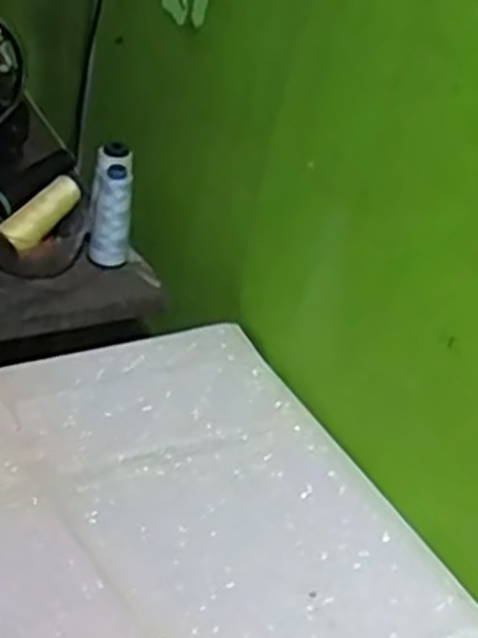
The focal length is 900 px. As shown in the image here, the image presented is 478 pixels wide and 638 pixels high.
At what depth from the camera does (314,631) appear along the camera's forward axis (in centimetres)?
69.1

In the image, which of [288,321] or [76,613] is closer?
[76,613]

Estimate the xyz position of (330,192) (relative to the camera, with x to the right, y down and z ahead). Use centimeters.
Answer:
(7.6, -10.5, 83.4)

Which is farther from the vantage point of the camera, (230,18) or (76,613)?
(230,18)

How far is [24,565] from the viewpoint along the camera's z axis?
69.0cm

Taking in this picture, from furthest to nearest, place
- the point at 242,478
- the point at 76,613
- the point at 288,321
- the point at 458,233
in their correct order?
1. the point at 288,321
2. the point at 242,478
3. the point at 458,233
4. the point at 76,613

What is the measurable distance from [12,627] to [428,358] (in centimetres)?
40.1

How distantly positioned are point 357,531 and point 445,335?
181 mm

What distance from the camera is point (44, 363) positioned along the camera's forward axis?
89.0 cm

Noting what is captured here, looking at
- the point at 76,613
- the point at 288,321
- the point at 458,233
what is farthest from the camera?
the point at 288,321

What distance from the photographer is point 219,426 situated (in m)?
0.861

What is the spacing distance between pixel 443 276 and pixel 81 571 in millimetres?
367

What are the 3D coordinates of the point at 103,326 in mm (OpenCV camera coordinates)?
(-149, 8, 995)

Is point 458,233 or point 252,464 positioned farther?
point 252,464

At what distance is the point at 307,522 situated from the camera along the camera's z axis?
0.781 m

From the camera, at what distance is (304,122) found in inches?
33.55

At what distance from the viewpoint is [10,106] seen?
1.029 metres

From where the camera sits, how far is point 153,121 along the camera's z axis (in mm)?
1082

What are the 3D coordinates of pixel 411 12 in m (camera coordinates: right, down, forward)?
(0.121, -0.217, 0.734)

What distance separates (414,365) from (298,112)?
0.817 ft

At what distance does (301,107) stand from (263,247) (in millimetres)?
134

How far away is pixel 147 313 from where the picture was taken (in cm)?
102.0

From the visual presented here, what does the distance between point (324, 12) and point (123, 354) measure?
350mm
